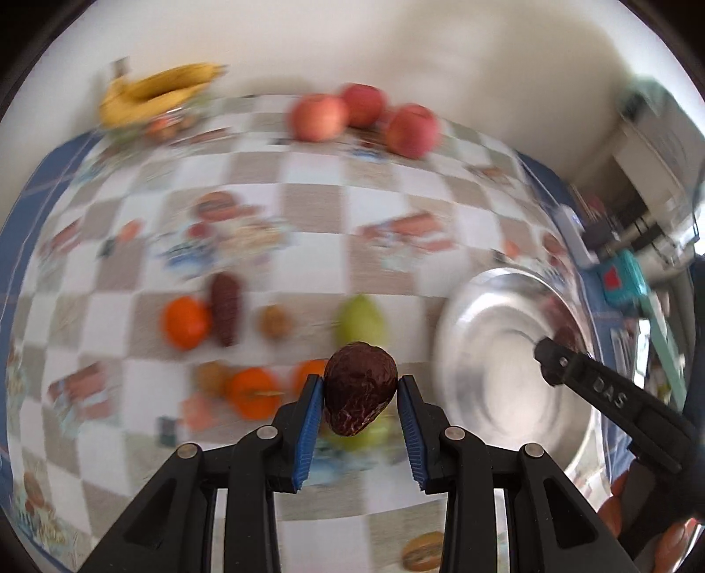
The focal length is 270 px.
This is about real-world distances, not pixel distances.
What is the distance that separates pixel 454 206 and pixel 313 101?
217 millimetres

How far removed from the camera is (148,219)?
0.697 ft

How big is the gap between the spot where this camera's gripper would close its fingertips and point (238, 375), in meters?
0.09

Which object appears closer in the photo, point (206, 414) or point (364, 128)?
point (206, 414)

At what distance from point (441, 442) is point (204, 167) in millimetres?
341

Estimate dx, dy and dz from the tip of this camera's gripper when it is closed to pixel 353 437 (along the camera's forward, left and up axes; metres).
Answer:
(0.020, 0.002, -0.042)

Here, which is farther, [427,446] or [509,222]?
[509,222]

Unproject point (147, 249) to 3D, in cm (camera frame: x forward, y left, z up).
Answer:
(20.3, 20.6, 5.9)

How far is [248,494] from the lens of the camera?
0.159 feet

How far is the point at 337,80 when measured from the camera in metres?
0.34

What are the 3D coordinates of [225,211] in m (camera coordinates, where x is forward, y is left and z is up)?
(0.235, 0.131, 0.098)

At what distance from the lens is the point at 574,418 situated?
22.3 centimetres

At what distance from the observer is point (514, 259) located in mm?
297

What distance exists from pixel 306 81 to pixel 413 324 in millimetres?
434

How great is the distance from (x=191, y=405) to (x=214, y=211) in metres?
0.18

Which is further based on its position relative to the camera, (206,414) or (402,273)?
(402,273)

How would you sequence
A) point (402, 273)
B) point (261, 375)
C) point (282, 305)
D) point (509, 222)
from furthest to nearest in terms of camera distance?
point (509, 222)
point (402, 273)
point (282, 305)
point (261, 375)

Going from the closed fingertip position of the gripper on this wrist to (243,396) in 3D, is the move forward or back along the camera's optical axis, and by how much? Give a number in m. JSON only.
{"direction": "forward", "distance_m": 0.027}

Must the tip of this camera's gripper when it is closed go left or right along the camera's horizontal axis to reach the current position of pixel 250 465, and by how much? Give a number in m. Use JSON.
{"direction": "left", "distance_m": 0.028}

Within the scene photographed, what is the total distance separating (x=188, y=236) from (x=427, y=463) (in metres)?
0.26

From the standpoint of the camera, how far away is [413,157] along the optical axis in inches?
12.67

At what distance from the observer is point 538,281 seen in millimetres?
258

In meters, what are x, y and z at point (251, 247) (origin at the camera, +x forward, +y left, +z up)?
(0.229, 0.096, 0.057)

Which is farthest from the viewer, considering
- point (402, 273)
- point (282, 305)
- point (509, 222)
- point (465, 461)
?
point (509, 222)

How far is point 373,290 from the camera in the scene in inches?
9.47

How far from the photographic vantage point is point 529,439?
0.713 ft

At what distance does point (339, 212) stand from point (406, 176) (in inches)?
4.37
